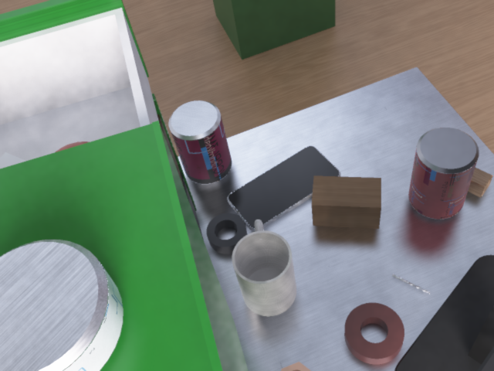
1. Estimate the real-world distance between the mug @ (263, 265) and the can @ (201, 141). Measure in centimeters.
about 18.7 cm
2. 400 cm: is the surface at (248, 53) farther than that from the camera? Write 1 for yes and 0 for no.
0
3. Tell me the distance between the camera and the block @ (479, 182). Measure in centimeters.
about 76.0 cm
